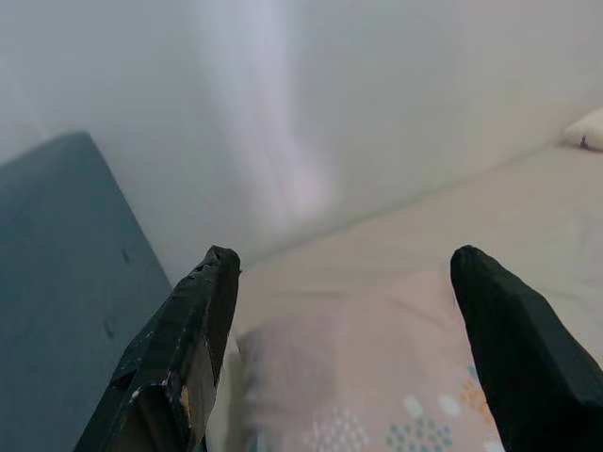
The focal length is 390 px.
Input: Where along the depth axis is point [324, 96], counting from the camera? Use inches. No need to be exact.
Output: 35 inches
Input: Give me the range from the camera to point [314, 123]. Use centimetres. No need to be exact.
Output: 90 centimetres
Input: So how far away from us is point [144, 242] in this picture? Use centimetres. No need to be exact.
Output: 83 centimetres
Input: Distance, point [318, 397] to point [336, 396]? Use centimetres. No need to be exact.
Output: 2 centimetres
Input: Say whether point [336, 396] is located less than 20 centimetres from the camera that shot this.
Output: no
